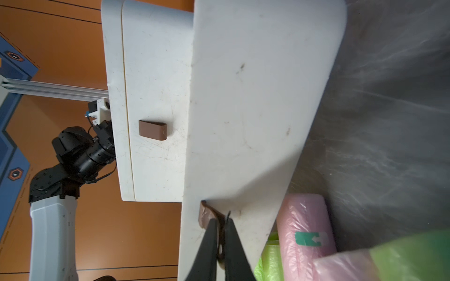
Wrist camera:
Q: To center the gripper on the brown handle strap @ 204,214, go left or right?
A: Pretty sure it's left.
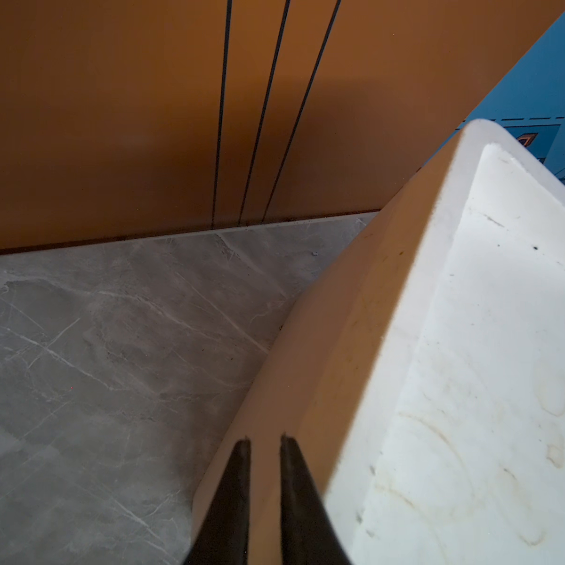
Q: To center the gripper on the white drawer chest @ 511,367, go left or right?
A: Pretty sure it's right.
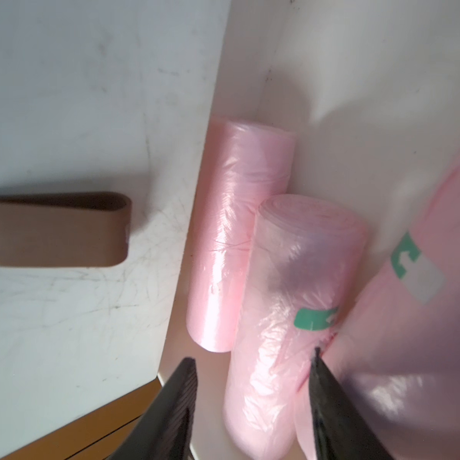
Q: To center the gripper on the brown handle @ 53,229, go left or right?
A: Pretty sure it's left.
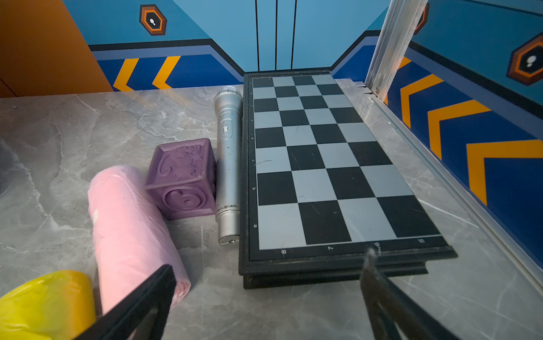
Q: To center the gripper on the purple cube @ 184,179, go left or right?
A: Pretty sure it's left.
